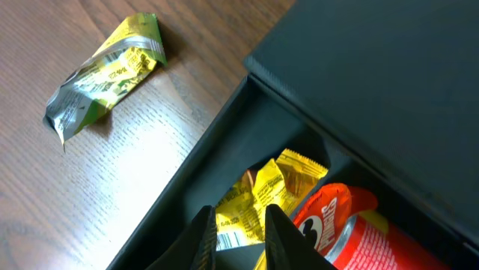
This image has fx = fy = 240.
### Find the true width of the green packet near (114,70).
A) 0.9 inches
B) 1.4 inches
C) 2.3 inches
B

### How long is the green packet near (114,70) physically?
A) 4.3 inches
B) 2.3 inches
A

